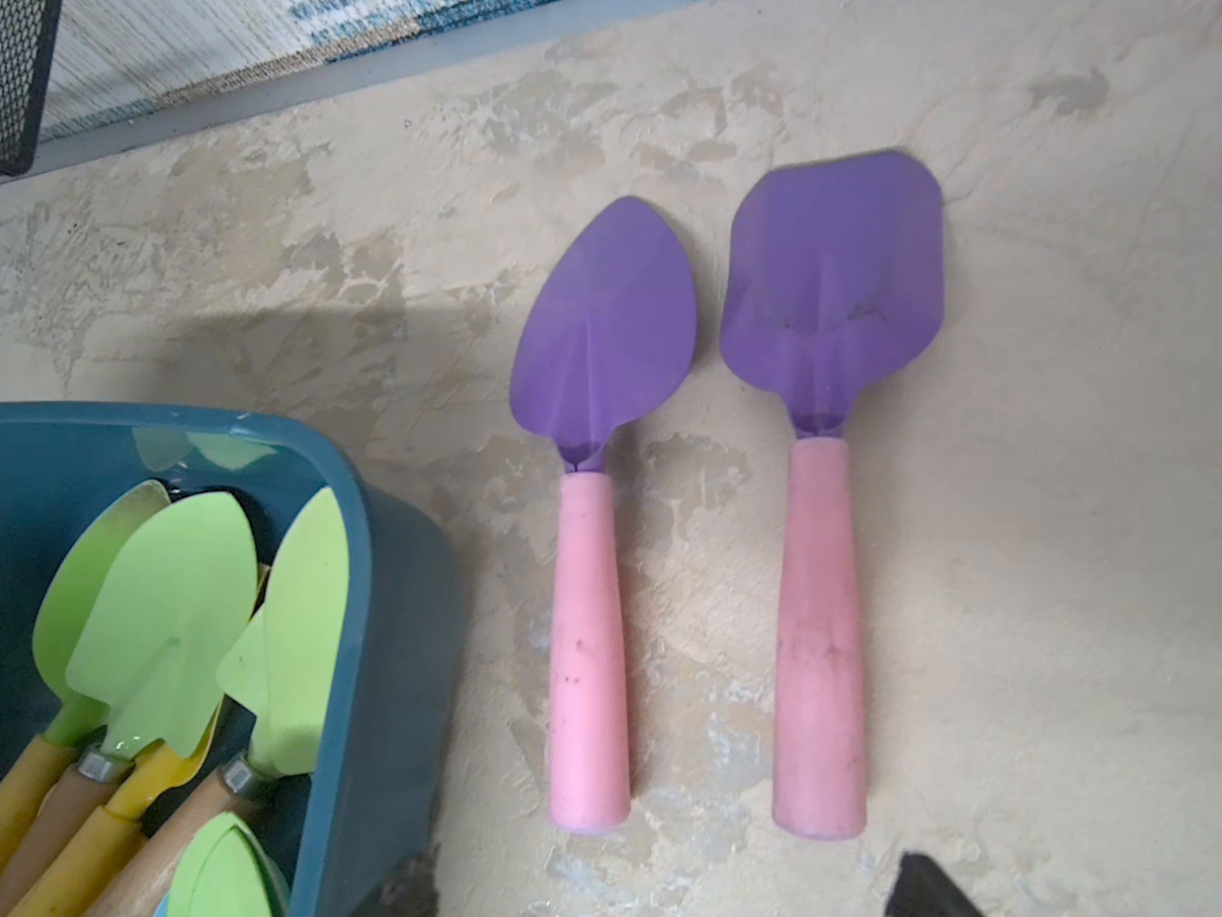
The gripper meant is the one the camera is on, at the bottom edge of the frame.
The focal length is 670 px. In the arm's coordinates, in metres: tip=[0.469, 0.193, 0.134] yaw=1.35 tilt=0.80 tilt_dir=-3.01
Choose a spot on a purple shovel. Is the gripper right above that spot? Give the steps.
Purple shovel: at (837, 245)
Spot straight below the gripper: (783, 823)
Gap right in the picture: about 0.024 m
Gap up in the picture: about 0.157 m
Picture right, in the arm's axes = (cos(yaw), sin(yaw)) = (cos(1.35), sin(1.35)) = (0.219, 0.976)
Picture up, in the arm's axes = (-sin(yaw), cos(yaw)) = (-0.976, 0.219)
Move = gap right * picture right + gap up * picture up = 0.024 * (0.219, 0.976) + 0.157 * (-0.976, 0.219) = (-0.148, 0.058) m
New position = tip + move = (0.469, 0.193) + (-0.148, 0.058) = (0.321, 0.251) m
Distance to move = sqrt((-0.148)^2 + 0.058^2) = 0.159 m
Lined up (within 0.02 m)? 0.159 >= 0.02, so no
